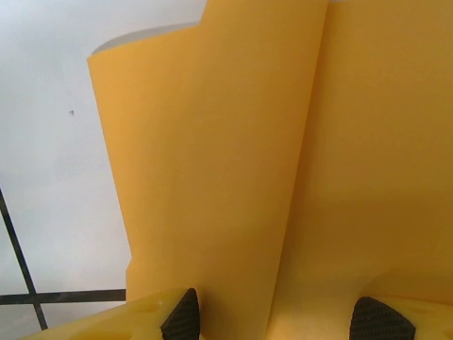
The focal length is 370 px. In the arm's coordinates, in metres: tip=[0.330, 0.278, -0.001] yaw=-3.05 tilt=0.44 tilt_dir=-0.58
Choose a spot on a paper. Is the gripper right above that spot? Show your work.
Paper: pixel (396, 204)
Going straight down, the gripper lands at: (286, 306)
Offset right in the image ≈ 0.025 m
Offset up in the image ≈ 0.031 m
Image right, in the arm's axes = (cos(yaw), sin(yaw)) = (cos(-3.05), sin(-3.05)) = (-0.996, -0.091)
Image up, in the arm's axes = (-sin(yaw), cos(yaw)) = (0.091, -0.996)
Move = offset right * image right + offset up * image up = 0.025 * (-0.996, -0.091) + 0.031 * (0.091, -0.996) = (-0.022, -0.033) m
Target = tip + move = (0.330, 0.278) + (-0.022, -0.033) = (0.308, 0.245) m
Distance to move = sqrt((-0.022)^2 + (-0.033)^2) = 0.040 m
Lined up (within 0.02 m)? 0.040 >= 0.02, so no
